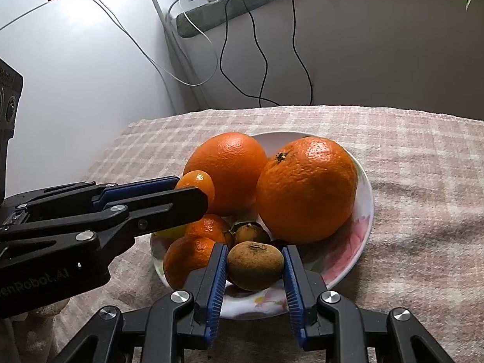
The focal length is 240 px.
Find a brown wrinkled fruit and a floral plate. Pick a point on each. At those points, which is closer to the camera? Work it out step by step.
Brown wrinkled fruit: pixel (254, 263), depth ≈ 10.5 cm
Floral plate: pixel (333, 256), depth ≈ 14.0 cm
Comparison: 10.5 < 14.0
Answer: brown wrinkled fruit
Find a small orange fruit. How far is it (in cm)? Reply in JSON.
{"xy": [187, 254], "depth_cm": 13.6}
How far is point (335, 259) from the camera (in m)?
0.137
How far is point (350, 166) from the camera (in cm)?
14.1
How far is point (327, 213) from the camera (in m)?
0.135
